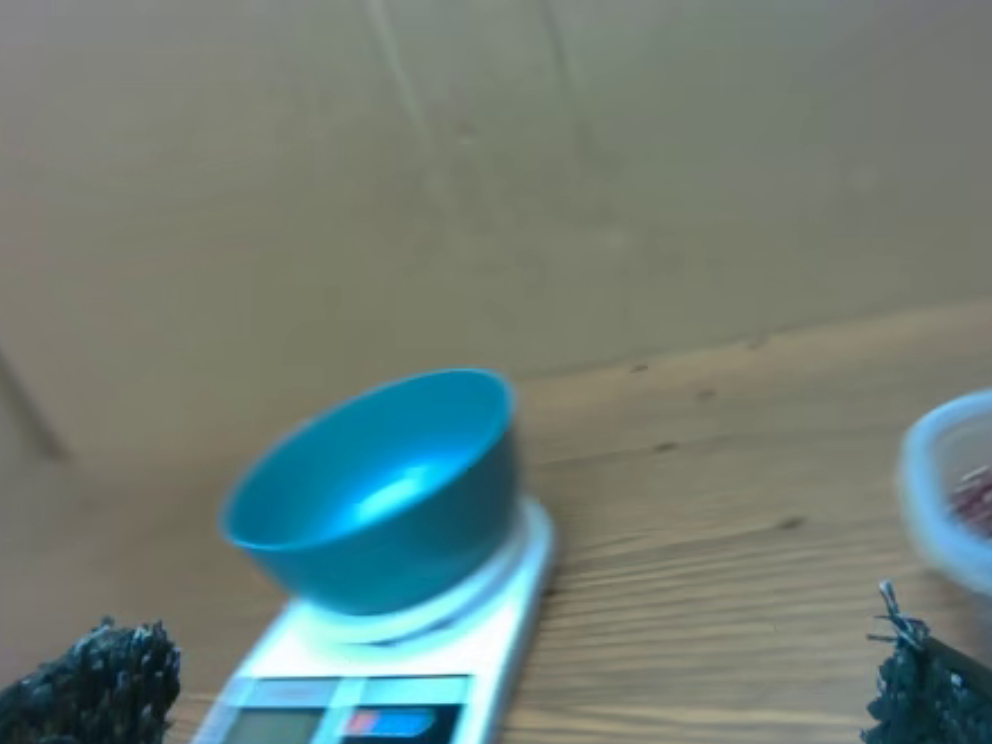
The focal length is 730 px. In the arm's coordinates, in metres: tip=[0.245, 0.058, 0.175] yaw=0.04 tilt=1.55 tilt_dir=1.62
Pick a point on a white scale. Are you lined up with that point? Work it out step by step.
White scale: at (352, 722)
Going straight down, the gripper lands: below the image
Gap right in the image ≈ -0.146 m
Gap up in the image ≈ 0.168 m
Image right, in the arm's axes = (cos(yaw), sin(yaw)) = (cos(0.04), sin(0.04)) = (0.999, 0.040)
Image up, in the arm's axes = (-sin(yaw), cos(yaw)) = (-0.040, 0.999)
Move = gap right * image right + gap up * image up = -0.146 * (0.999, 0.040) + 0.168 * (-0.040, 0.999) = (-0.153, 0.162) m
Target = tip + move = (0.245, 0.058) + (-0.153, 0.162) = (0.092, 0.220) m
Length of the move = sqrt((-0.153)^2 + 0.162^2) = 0.223 m
Lined up (within 0.02 m)? 0.223 >= 0.02, so no
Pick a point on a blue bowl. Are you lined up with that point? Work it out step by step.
Blue bowl: at (343, 484)
Going straight down, the gripper lands: below the image
Gap right in the image ≈ -0.173 m
Gap up in the image ≈ 0.322 m
Image right, in the arm's axes = (cos(yaw), sin(yaw)) = (cos(0.04), sin(0.04)) = (0.999, 0.040)
Image up, in the arm's axes = (-sin(yaw), cos(yaw)) = (-0.040, 0.999)
Move = gap right * image right + gap up * image up = -0.173 * (0.999, 0.040) + 0.322 * (-0.040, 0.999) = (-0.186, 0.315) m
Target = tip + move = (0.245, 0.058) + (-0.186, 0.315) = (0.059, 0.373) m
Length of the move = sqrt((-0.186)^2 + 0.315^2) = 0.366 m
Lined up (within 0.02 m)? 0.366 >= 0.02, so no
